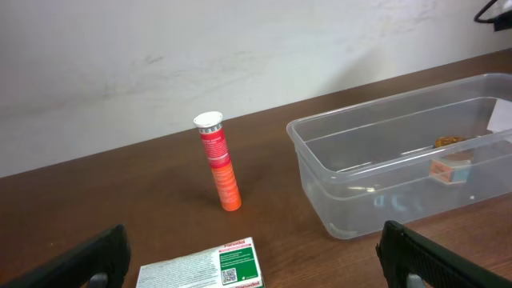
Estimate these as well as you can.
side-to-side offset of the container at pixel x=366, y=151 from fingertips
Answer:
Right 163 millimetres.
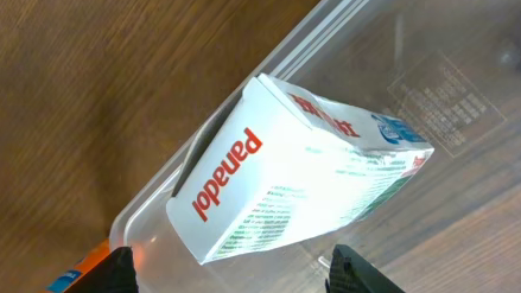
side-to-side offset of the container at pixel x=410, y=48 from fingertips
Answer:
Right 87 millimetres.
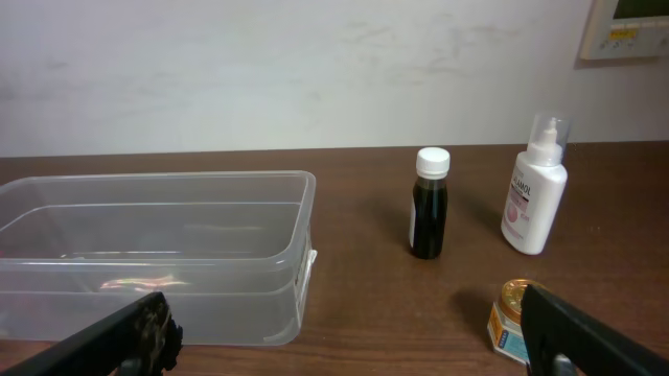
side-to-side offset of the container at pixel x=503, y=325 from fingertips
Answer:
Right 124 millimetres.
